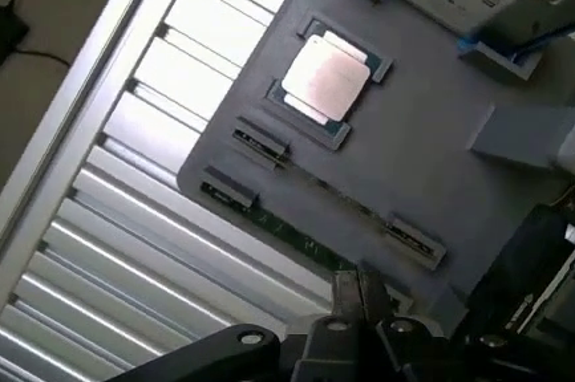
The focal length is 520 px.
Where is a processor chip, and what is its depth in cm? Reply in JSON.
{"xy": [326, 78], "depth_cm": 30.7}
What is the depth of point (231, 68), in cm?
32.9
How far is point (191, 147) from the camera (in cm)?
32.9
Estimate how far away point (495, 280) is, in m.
0.284
